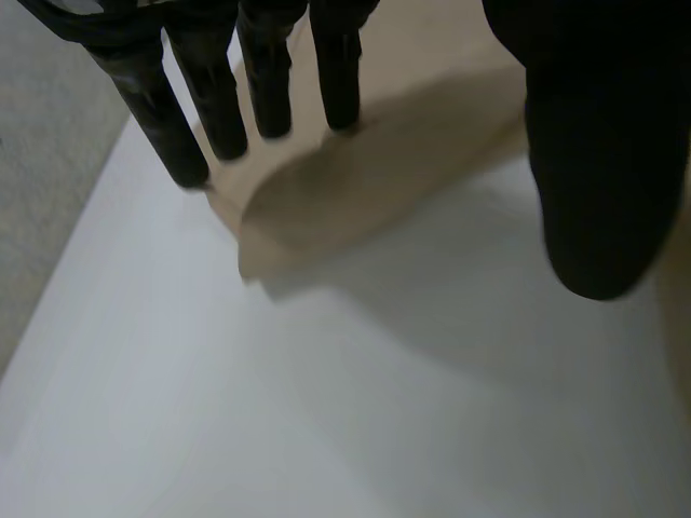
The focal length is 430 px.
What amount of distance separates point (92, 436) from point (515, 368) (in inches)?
11.93

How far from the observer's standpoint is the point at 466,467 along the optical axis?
12.8cm

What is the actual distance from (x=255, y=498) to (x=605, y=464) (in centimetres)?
13.6

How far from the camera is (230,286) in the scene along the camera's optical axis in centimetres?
24.5

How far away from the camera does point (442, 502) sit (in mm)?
129

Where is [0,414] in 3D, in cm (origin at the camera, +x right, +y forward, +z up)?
(-38.2, 46.4, -16.8)

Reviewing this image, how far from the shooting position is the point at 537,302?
5.15 inches

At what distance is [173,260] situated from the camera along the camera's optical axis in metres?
0.307

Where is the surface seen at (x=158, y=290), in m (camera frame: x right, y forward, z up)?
(-0.137, 0.306, -0.020)

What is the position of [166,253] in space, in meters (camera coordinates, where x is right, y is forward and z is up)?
(-0.135, 0.318, 0.007)

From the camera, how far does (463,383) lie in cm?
13.7

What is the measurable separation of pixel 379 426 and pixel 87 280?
381 mm

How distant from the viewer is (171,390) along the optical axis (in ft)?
0.822

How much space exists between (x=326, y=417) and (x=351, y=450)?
0.018 m

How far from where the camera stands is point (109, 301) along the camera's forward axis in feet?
1.189

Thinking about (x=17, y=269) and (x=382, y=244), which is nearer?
(x=382, y=244)

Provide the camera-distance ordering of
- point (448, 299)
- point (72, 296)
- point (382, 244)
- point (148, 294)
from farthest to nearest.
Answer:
point (72, 296), point (148, 294), point (382, 244), point (448, 299)

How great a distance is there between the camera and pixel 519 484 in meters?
0.117

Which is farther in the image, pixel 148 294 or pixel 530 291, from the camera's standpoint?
pixel 148 294

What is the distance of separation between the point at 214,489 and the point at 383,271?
0.131 meters

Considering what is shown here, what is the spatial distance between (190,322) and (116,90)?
0.400 m

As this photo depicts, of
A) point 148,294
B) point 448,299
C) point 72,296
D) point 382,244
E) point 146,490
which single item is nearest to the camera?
point 448,299

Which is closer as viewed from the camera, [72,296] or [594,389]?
[594,389]
